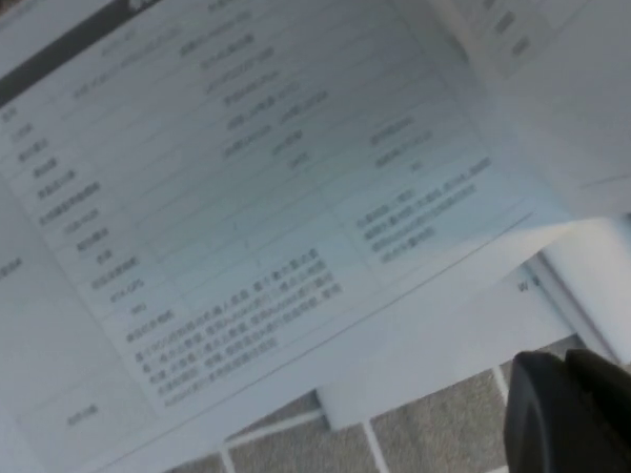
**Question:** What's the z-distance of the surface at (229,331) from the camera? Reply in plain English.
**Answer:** About 21.0 cm.

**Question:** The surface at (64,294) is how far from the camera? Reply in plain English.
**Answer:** That's 22.0 cm.

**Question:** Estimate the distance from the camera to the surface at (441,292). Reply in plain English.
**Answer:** The depth is 20.8 cm.

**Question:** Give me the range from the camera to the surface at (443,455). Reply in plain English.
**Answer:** Maybe 22.5 cm.

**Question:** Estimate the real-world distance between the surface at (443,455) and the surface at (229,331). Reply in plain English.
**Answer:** Around 8.8 cm, point to point.

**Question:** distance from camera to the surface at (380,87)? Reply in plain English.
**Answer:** I'd estimate 21.4 cm.

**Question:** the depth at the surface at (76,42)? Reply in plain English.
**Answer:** 21.6 cm or so.

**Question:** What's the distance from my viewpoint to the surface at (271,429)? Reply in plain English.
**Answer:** Looks like 22.3 cm.

